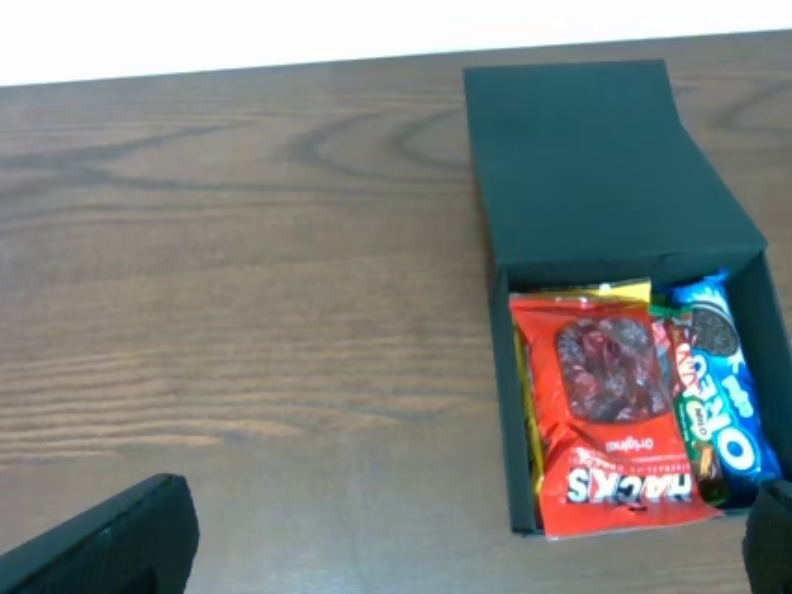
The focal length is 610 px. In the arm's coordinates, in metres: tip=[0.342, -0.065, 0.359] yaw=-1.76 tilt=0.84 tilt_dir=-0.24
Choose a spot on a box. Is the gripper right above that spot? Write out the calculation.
Box: at (613, 205)
Going straight down, the gripper lands at: (438, 531)
Offset right in the image ≈ 0.130 m
Offset up in the image ≈ 0.238 m
Image right, in the arm's axes = (cos(yaw), sin(yaw)) = (cos(-1.76), sin(-1.76)) = (-0.188, -0.982)
Image up, in the arm's axes = (-sin(yaw), cos(yaw)) = (0.982, -0.188)
Move = offset right · image right + offset up · image up = 0.130 · (-0.188, -0.982) + 0.238 · (0.982, -0.188) = (0.209, -0.172) m
New position = tip + move = (0.342, -0.065) + (0.209, -0.172) = (0.551, -0.237) m
Distance to move = √(0.209² + (-0.172)²) = 0.271 m
Lined up (within 0.02 m)? 0.271 ≥ 0.02, so no
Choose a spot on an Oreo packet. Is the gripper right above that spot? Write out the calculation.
Oreo packet: at (718, 400)
Going straight down, the gripper lands at: (438, 531)
Offset right in the image ≈ 0.200 m
Offset up in the image ≈ 0.089 m
Image right, in the arm's axes = (cos(yaw), sin(yaw)) = (cos(-1.76), sin(-1.76)) = (-0.188, -0.982)
Image up, in the arm's axes = (-sin(yaw), cos(yaw)) = (0.982, -0.188)
Move = offset right · image right + offset up · image up = 0.200 · (-0.188, -0.982) + 0.089 · (0.982, -0.188) = (0.050, -0.213) m
New position = tip + move = (0.342, -0.065) + (0.050, -0.213) = (0.392, -0.278) m
Distance to move = √(0.050² + (-0.213)²) = 0.219 m
Lined up (within 0.02 m)? 0.219 ≥ 0.02, so no
